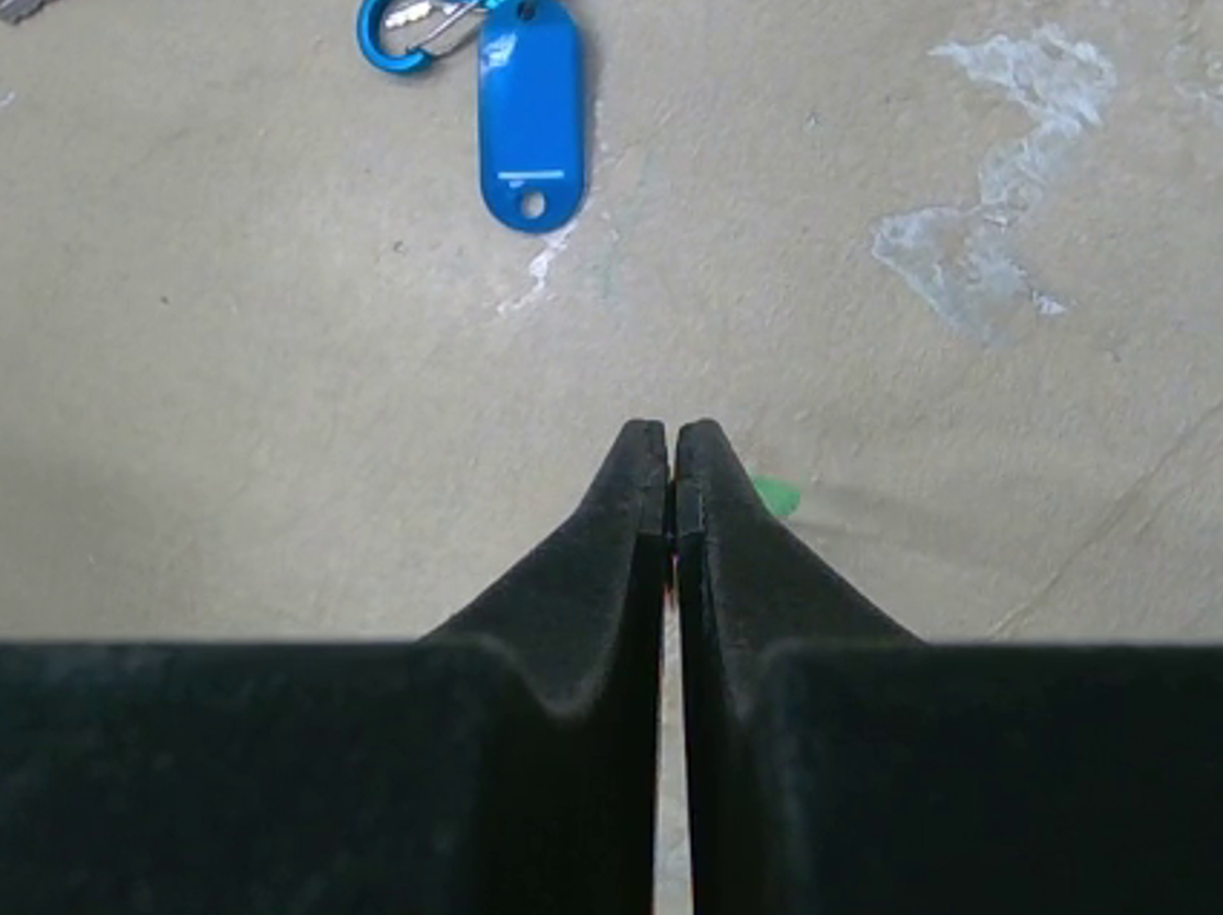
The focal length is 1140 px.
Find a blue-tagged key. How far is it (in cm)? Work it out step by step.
Position in the image: (530, 61)
Edges: (479, 113), (585, 113)
Size in pixels = 585 - 479 = 106 px
True size ~ 2.3 cm
Depth = focal length * true size / size in pixels = 1140 * 2.3 / 106 = 24.7 cm
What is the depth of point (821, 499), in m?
0.219
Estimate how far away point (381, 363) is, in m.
0.246
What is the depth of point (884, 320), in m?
0.218
